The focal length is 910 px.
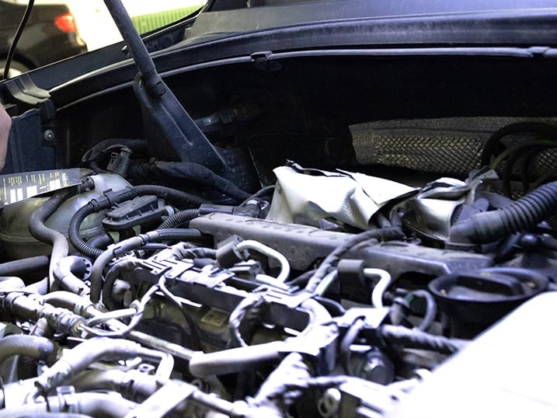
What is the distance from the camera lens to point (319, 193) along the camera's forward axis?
50.6 inches

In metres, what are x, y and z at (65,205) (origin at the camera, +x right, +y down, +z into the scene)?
(-0.34, 0.00, 1.45)

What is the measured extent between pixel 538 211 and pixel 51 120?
0.99 metres

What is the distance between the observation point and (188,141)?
155 centimetres

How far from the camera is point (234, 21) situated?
1729 mm

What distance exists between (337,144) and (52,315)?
2.19 feet

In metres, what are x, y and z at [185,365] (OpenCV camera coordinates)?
(-0.11, 0.18, 1.08)

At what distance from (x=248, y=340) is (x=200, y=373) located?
115mm

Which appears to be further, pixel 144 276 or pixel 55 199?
pixel 55 199

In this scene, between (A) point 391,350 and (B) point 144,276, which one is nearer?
(A) point 391,350

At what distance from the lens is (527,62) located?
1.26 meters

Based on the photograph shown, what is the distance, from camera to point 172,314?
1128 mm

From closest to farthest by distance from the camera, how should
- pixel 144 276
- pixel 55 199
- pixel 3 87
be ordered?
pixel 144 276 < pixel 55 199 < pixel 3 87

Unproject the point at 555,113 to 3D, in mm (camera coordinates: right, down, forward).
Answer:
(371, -133, 1350)

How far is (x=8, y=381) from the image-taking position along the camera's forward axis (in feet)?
3.64

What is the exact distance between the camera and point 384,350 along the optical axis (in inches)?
38.2

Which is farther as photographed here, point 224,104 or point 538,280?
point 224,104

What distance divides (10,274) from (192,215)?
296 millimetres

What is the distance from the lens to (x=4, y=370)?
3.59ft

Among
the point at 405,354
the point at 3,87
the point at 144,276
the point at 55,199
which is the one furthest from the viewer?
the point at 3,87

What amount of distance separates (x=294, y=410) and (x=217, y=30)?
965 mm

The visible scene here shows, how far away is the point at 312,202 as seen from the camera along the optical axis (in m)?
1.28

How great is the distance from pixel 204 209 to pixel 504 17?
0.50 meters
